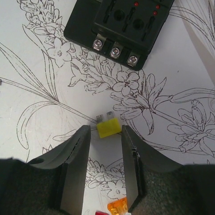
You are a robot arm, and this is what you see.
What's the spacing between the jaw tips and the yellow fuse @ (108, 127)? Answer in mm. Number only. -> 6
